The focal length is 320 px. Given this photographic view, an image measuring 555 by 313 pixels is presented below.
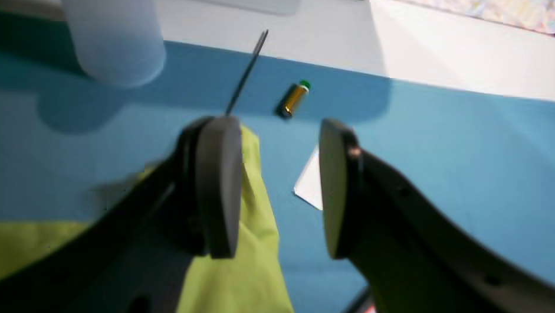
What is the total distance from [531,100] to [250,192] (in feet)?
1.535

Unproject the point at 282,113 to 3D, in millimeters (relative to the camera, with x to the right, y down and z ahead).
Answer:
(6, -47, 350)

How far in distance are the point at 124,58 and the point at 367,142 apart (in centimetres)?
26.4

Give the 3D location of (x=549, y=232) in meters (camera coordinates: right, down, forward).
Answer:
(0.333, 0.093, 0.393)

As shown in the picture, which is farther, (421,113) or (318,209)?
(421,113)

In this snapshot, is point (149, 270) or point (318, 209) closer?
point (149, 270)

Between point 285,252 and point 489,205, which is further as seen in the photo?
point 489,205

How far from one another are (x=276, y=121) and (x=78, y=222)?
8.04 inches

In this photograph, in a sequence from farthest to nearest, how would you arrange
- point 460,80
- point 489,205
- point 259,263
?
point 460,80 > point 489,205 > point 259,263

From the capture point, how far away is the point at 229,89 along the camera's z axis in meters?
0.348

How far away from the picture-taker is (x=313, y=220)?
0.317 metres

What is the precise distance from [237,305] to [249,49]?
27.1 centimetres

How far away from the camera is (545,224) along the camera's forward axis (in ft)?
1.297

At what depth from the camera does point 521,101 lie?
47.7 centimetres

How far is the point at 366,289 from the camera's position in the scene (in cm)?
30.1

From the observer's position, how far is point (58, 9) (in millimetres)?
326

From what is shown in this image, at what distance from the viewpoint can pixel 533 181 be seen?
16.50 inches

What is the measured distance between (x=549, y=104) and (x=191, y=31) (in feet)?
1.761

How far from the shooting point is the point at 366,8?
464 millimetres

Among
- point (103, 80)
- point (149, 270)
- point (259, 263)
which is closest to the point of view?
point (149, 270)

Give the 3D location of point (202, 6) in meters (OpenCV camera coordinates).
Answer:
(-0.088, -0.176, 0.381)

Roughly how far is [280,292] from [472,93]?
389 mm

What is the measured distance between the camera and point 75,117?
29.0 centimetres
